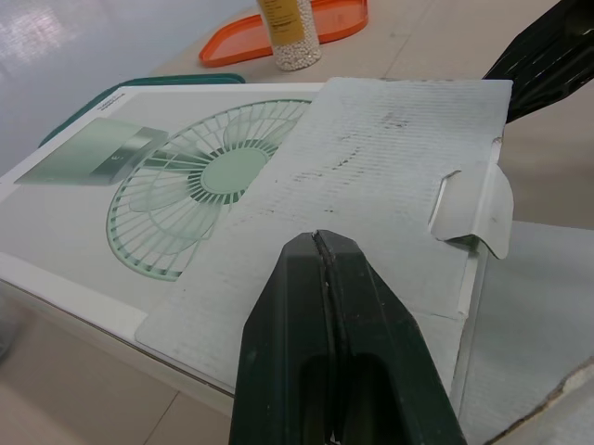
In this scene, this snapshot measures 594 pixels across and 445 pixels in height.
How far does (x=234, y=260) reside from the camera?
0.379 feet

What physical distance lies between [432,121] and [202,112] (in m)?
0.12

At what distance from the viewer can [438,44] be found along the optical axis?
390mm

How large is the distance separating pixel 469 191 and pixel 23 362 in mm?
264

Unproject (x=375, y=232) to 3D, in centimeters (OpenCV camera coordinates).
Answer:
(2.3, 0.3, 11.0)

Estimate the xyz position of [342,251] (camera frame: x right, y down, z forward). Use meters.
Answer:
(0.011, 0.007, 0.088)

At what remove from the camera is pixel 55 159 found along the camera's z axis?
206 mm

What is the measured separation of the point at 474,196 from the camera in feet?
0.36

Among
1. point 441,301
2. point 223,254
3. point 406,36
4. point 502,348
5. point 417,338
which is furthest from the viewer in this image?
point 406,36

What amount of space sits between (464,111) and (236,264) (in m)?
0.11

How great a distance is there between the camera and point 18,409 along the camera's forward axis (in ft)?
0.65

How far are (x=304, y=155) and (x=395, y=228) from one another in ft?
0.18

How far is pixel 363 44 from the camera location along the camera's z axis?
444 millimetres

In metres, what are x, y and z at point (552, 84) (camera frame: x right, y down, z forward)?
(0.103, -0.055, 0.145)

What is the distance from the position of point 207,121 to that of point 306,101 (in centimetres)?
5.4

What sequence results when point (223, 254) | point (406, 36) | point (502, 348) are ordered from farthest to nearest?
point (406, 36)
point (502, 348)
point (223, 254)

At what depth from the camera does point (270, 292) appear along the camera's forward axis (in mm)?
73

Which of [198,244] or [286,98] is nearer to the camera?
[198,244]

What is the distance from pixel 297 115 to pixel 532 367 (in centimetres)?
15.1

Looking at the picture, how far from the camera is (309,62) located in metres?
0.43

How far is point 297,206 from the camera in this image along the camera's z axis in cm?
12.8

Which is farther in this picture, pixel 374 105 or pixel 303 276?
pixel 374 105

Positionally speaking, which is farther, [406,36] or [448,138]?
[406,36]
